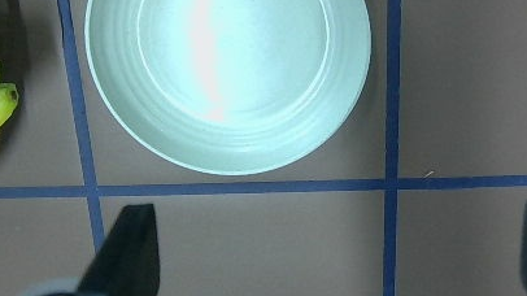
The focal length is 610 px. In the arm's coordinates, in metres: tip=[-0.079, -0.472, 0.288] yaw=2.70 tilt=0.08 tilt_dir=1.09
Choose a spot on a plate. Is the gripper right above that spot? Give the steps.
Plate: pixel (226, 33)
Where the gripper would land: (322, 10)
Offset right in the image ≈ -0.068 m
Offset up in the image ≈ -0.016 m
Image right, in the arm's axes = (cos(yaw), sin(yaw)) = (cos(2.70), sin(2.70)) = (-0.904, 0.427)
Image up, in the arm's axes = (-sin(yaw), cos(yaw)) = (-0.427, -0.904)
Move = offset right × image right + offset up × image up = -0.068 × (-0.904, 0.427) + (-0.016) × (-0.427, -0.904) = (0.068, -0.015) m
Target = tip + move = (-0.079, -0.472) + (0.068, -0.015) = (-0.011, -0.487) m
Length of the move = √(0.068² + (-0.015)²) = 0.070 m
Lined up (within 0.02 m)? 0.070 ≥ 0.02, so no
